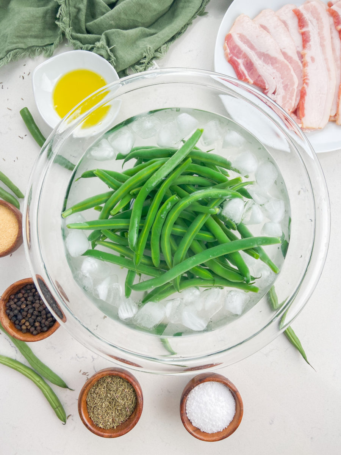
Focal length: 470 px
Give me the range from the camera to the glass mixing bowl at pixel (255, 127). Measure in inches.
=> About 16.8 in from the camera.
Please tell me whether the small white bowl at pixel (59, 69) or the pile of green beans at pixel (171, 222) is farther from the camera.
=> I'd go with the small white bowl.
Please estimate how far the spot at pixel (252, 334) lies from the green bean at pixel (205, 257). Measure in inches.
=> Around 3.9 in.
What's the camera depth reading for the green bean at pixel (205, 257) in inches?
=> Around 14.3 in.
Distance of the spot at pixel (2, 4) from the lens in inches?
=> 18.9 in or so.
